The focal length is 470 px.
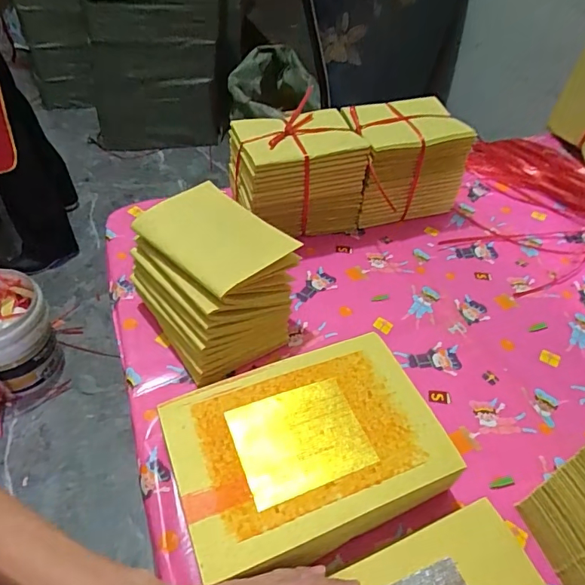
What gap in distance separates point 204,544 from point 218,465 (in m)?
0.059

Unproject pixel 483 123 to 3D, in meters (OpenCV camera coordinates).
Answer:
(0.793, -0.702, 1.931)

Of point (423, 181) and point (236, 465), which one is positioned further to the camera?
point (423, 181)

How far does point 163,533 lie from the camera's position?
0.403 meters

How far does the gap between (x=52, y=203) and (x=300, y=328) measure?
5.160 ft

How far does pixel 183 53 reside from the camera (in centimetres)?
182.6

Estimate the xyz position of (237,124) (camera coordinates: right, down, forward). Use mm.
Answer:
(-74, -225, 623)

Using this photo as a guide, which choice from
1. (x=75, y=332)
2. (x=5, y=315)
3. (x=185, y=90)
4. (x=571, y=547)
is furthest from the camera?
(x=185, y=90)

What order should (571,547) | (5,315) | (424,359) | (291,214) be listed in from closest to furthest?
(571,547) < (424,359) < (291,214) < (5,315)

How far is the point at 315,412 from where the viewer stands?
0.416 meters

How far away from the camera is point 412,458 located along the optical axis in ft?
1.282

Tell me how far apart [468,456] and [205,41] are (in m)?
1.814

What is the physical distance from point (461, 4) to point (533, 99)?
89.0 centimetres

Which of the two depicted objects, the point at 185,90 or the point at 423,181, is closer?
the point at 423,181

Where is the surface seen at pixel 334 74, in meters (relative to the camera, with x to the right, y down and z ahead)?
(0.108, -0.561, 1.197)

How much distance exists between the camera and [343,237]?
674 millimetres

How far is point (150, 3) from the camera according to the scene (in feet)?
5.546

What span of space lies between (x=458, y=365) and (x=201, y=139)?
6.574 feet

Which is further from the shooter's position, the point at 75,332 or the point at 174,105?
the point at 174,105

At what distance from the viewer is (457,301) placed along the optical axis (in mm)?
601

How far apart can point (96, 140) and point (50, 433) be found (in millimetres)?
1403

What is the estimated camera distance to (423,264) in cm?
64.6

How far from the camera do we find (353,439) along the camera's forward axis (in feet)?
1.314
